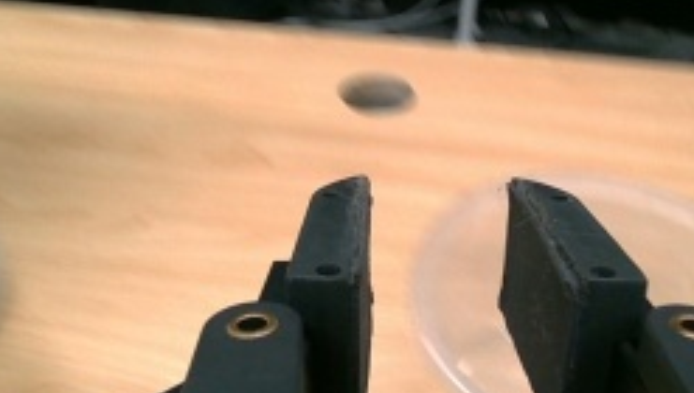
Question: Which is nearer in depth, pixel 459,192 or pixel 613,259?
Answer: pixel 613,259

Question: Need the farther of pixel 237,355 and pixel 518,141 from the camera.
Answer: pixel 518,141

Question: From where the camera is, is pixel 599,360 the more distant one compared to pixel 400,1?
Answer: no

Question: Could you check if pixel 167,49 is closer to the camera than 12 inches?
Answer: no

